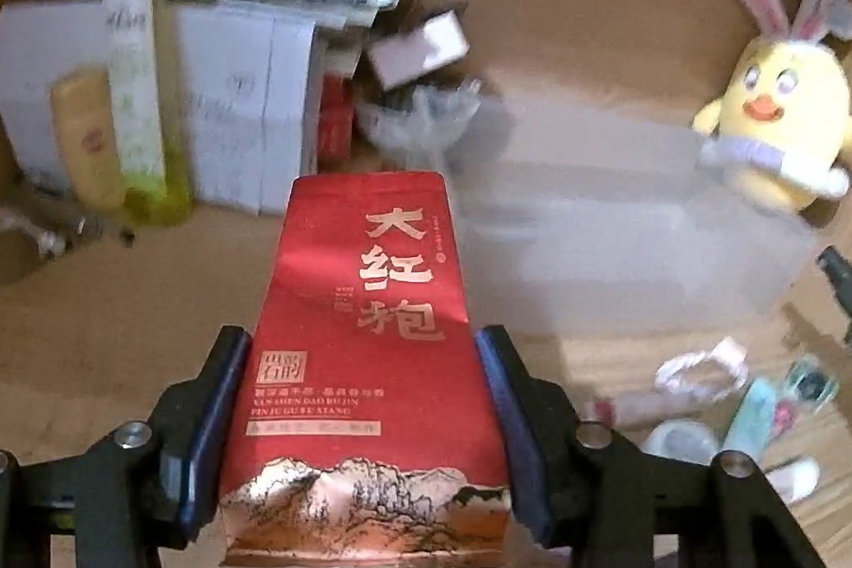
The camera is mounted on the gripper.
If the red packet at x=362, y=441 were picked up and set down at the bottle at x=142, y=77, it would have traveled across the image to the left.
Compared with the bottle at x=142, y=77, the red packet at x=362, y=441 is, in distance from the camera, closer.
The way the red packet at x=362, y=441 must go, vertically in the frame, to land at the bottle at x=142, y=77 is up.
